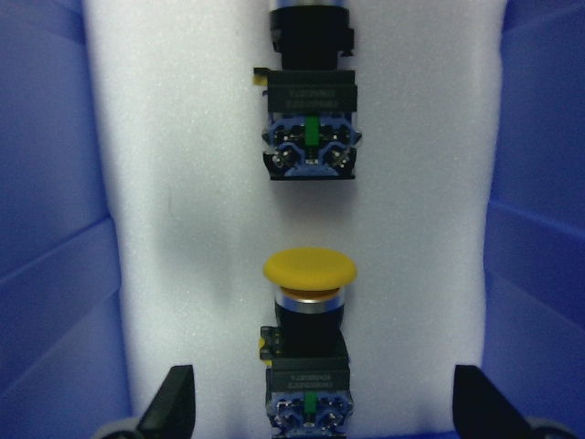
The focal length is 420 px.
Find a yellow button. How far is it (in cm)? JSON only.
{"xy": [305, 269], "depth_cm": 17.5}
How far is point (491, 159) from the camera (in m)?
0.186
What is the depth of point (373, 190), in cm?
19.0
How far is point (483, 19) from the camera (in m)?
0.174
